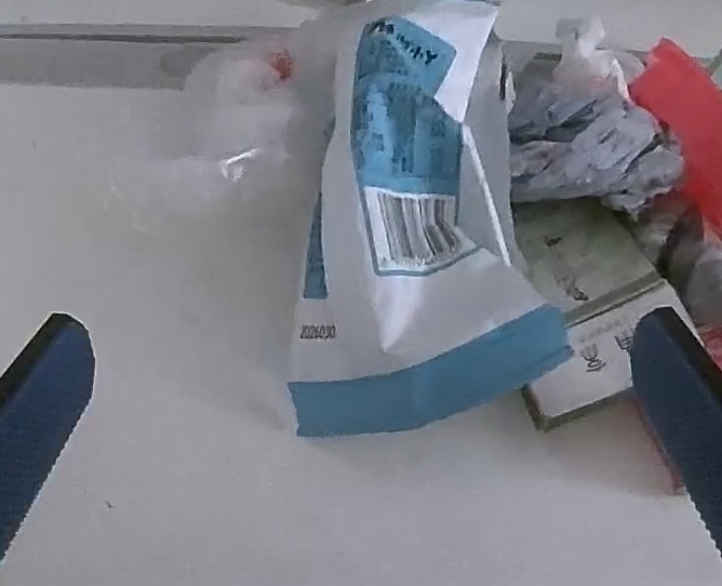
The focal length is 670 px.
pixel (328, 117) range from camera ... 8.4 in.
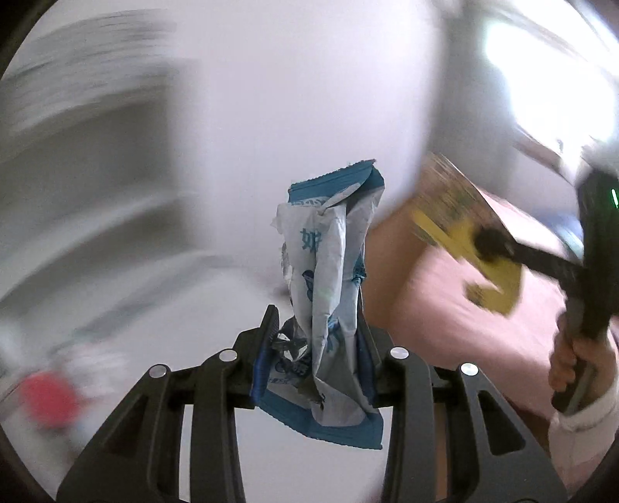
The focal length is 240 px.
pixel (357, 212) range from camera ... 3.7 in.
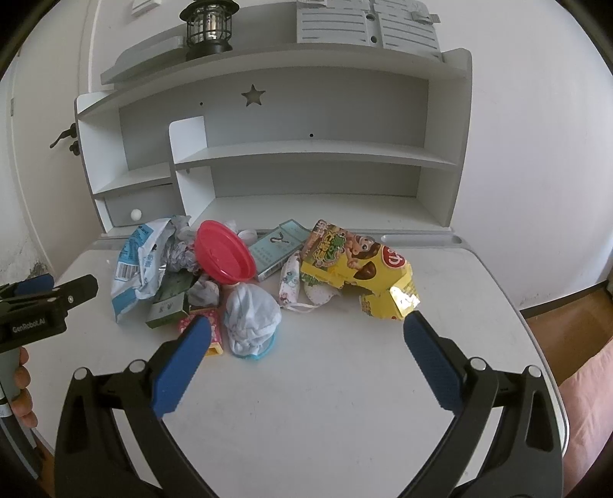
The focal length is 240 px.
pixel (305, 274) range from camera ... 10.4 in.
